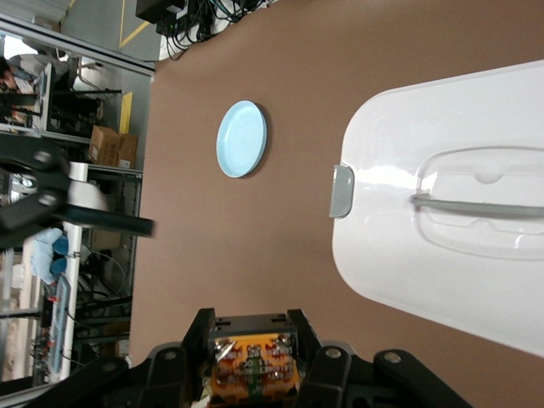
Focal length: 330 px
pixel (289,268) ↔ the orange switch at (253,367) distance (inches) ... 22
camera-to-orange switch at (253,367) distance (inches) ... 5
pixel (427,294) depth (inches) ... 13
pixel (101,223) camera range (inches) ... 9
